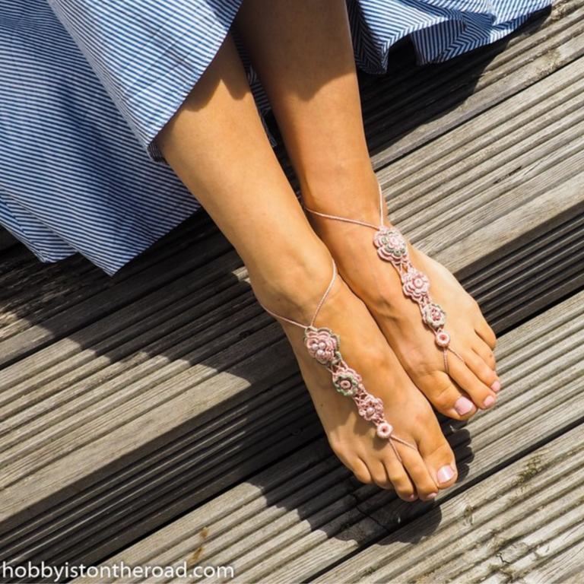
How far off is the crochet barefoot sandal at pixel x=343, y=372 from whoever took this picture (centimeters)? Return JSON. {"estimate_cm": 84.7}
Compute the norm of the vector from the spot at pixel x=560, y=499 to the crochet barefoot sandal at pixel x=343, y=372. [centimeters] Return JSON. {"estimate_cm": 22.1}
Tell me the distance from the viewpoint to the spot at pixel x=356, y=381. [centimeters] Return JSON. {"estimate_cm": 84.9}
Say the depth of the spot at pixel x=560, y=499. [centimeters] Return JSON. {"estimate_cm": 89.5}
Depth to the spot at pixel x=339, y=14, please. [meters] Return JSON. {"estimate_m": 0.825}
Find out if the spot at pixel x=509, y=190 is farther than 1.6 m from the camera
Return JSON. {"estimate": false}
